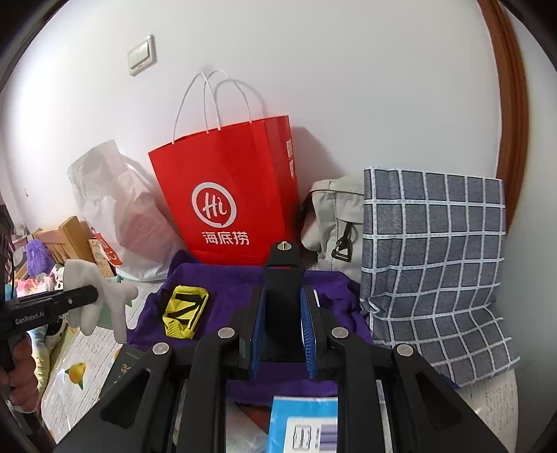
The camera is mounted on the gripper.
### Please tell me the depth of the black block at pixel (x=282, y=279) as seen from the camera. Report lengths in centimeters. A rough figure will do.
12 centimeters.

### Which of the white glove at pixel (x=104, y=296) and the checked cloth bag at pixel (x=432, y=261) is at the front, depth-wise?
The white glove.

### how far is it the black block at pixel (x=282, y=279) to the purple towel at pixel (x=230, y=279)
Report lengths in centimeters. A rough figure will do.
30 centimeters.

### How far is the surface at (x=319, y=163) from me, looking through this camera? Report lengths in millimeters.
390 millimeters.

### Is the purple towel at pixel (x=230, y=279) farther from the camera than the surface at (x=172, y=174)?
Yes.

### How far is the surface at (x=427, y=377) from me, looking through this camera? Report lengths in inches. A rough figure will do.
2 inches.

